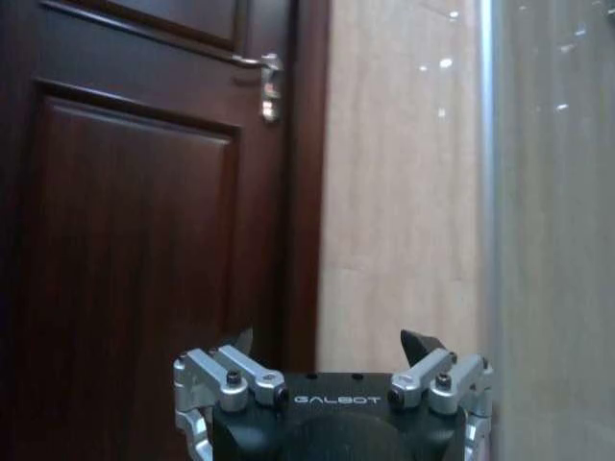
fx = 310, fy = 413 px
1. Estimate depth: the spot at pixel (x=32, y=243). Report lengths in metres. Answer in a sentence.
I'd say 0.629 m.
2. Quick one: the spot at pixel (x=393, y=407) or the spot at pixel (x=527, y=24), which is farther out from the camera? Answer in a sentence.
The spot at pixel (x=527, y=24) is the farther one.
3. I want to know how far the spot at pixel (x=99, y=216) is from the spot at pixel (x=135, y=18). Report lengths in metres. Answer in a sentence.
The distance is about 0.357 m.
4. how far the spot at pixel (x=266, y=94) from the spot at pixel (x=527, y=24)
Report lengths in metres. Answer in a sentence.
It comes to 0.876 m.
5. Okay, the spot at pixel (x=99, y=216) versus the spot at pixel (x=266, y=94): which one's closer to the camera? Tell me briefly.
The spot at pixel (x=99, y=216), it seems.
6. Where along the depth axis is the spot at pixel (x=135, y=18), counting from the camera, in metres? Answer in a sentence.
It's about 0.728 m away.
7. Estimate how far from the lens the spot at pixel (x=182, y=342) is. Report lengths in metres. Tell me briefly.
Estimated at 0.707 m.
